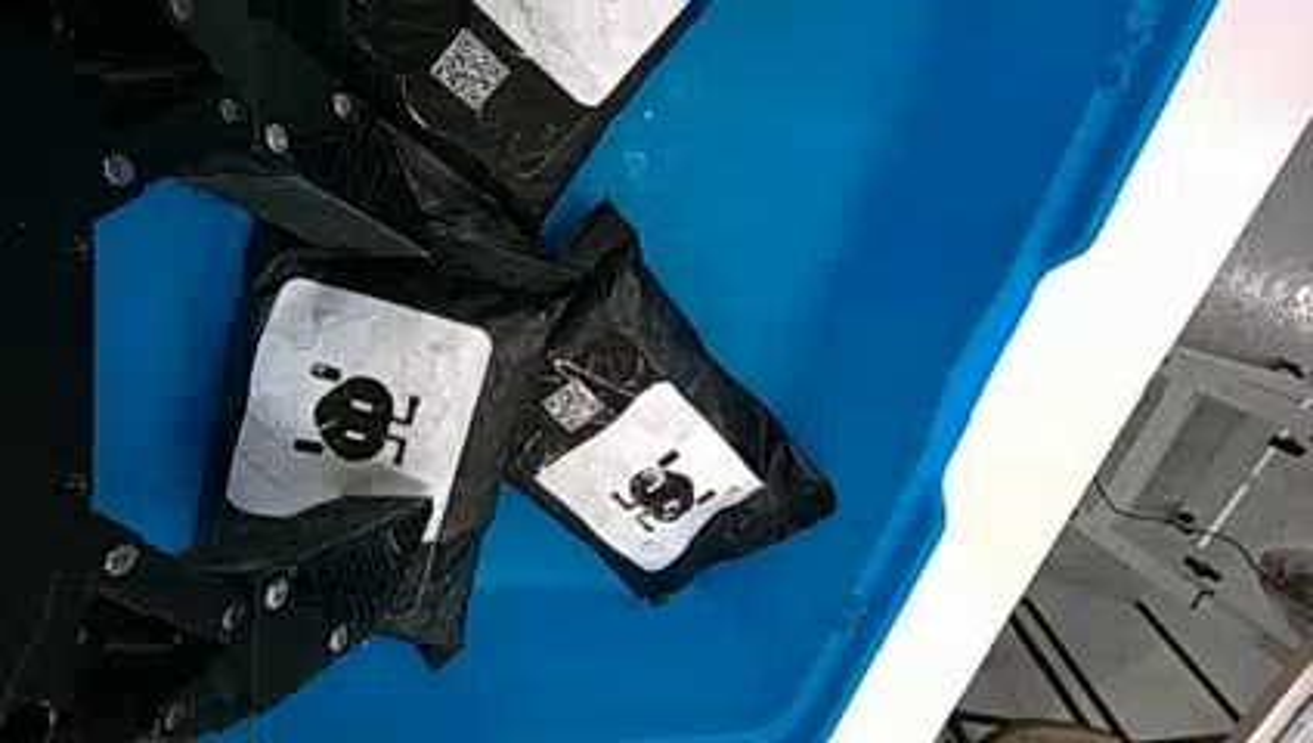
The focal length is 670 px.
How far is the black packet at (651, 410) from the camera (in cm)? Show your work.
Real size ≈ 7.3 cm
Endpoints: (536, 500), (715, 361)
Apparent size = √((715 - 536)² + (500 - 361)²) = 227 px
Distance from the camera = focal length × real size / apparent size = 670 × 7.3 / 227 = 21.5 cm
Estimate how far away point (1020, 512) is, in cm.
35.2
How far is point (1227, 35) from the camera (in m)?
0.259
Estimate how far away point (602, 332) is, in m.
0.190
